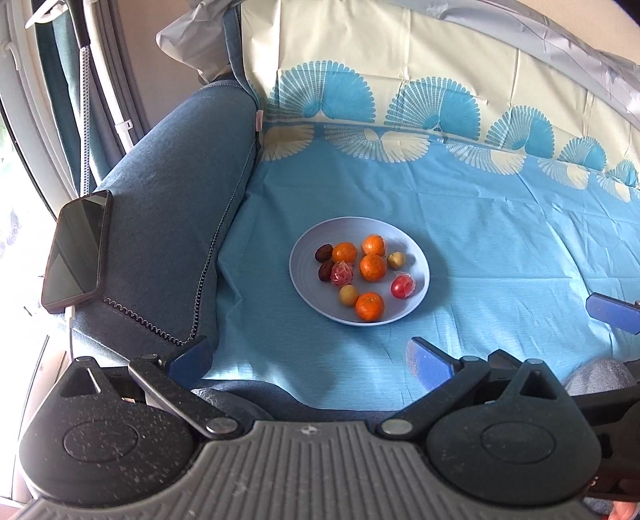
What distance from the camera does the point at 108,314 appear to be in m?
0.22

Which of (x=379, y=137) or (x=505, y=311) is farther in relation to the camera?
(x=379, y=137)

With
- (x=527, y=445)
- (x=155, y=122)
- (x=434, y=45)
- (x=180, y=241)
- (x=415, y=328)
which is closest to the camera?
(x=527, y=445)

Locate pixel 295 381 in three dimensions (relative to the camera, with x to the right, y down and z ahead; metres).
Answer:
(-0.018, 0.129, 0.318)

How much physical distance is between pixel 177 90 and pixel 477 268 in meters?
1.01

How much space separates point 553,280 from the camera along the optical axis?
0.40 m

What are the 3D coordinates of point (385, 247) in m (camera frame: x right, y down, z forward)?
(0.110, -0.030, 0.436)

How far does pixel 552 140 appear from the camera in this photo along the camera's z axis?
622 mm

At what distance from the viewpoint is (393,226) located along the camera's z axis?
50.2cm

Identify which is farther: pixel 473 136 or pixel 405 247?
pixel 473 136

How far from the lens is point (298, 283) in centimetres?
39.2

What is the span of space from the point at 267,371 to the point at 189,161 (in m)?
0.32

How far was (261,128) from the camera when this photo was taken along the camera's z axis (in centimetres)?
66.0

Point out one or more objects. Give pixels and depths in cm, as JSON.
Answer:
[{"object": "blue sofa armrest", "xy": [167, 224], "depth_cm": 32.4}]

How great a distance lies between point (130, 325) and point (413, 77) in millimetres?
752

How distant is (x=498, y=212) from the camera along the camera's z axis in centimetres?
51.5

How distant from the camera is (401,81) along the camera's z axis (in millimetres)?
599

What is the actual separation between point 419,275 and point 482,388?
342mm
